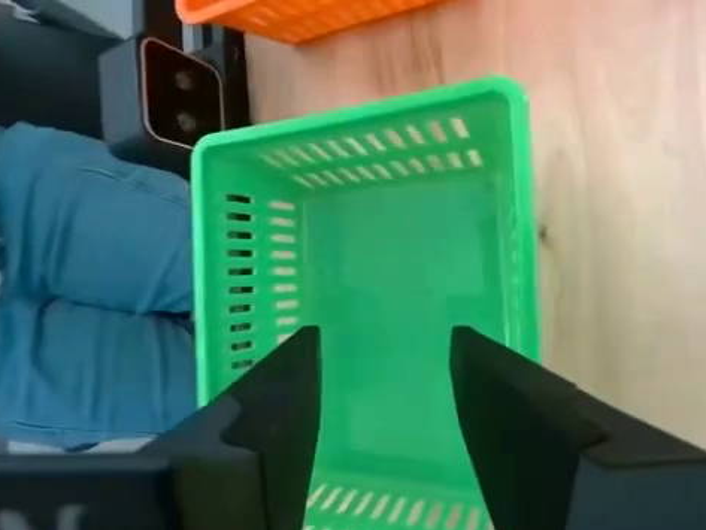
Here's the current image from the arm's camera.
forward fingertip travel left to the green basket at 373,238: 10 centimeters.
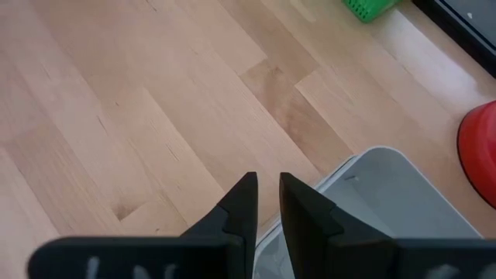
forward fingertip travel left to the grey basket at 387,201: 10 centimeters.
